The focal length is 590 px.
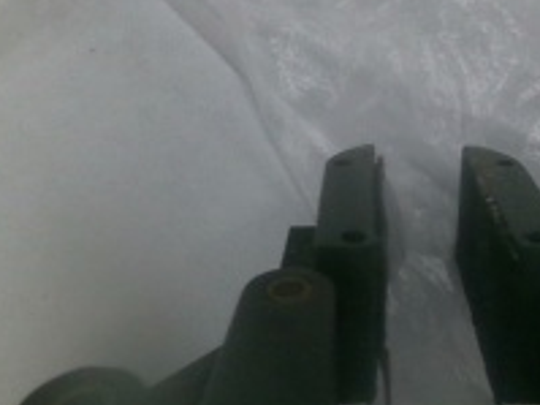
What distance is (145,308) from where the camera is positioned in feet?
0.387

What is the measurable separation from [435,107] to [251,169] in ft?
0.127

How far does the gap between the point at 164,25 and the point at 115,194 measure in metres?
0.038

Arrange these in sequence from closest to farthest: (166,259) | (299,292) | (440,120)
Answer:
(299,292)
(440,120)
(166,259)

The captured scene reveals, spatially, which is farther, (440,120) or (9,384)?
(9,384)

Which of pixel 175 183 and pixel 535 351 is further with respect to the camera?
pixel 175 183

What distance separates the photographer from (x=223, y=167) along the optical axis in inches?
4.76

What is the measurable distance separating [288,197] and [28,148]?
0.056 metres

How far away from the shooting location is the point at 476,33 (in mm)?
112

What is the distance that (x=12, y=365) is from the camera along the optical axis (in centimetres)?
12.1

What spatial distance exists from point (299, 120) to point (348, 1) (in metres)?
0.028

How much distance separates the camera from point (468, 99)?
0.107m

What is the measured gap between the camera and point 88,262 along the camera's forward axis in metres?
0.123

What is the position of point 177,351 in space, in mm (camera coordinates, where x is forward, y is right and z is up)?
(115, -16, -27)

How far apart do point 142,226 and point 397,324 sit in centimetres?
5.3

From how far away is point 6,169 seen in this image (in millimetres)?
131

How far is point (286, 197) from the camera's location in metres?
0.117

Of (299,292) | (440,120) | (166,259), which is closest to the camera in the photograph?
(299,292)

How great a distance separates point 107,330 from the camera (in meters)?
0.119

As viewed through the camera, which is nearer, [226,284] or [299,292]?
[299,292]

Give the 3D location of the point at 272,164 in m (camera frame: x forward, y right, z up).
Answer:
(0.119, 0.001, 0.008)

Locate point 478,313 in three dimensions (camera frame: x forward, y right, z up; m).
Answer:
(0.081, 0.030, -0.016)

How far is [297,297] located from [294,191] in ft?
0.170
